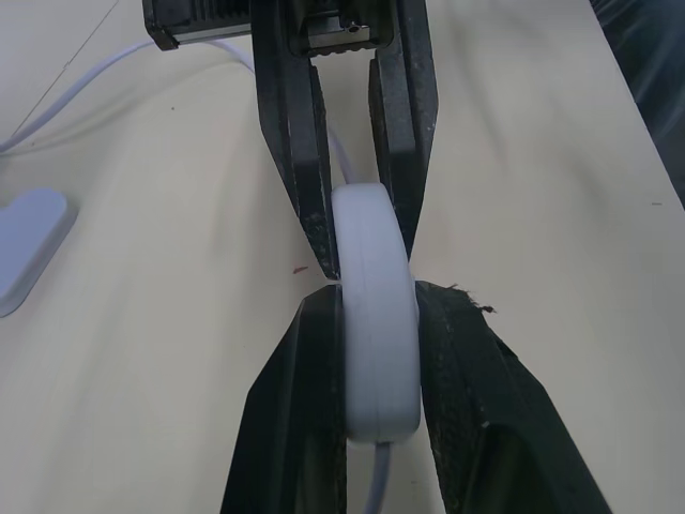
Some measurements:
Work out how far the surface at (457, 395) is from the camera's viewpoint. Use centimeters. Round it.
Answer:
Around 6 centimeters
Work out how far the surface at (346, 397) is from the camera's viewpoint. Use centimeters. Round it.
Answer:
Around 7 centimeters
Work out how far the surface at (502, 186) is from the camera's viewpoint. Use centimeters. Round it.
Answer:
Around 20 centimeters
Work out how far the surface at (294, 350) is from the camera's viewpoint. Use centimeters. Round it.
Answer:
Around 7 centimeters
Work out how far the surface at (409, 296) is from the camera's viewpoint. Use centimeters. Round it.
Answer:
Around 8 centimeters
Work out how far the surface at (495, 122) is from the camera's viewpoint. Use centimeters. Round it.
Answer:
Around 22 centimeters
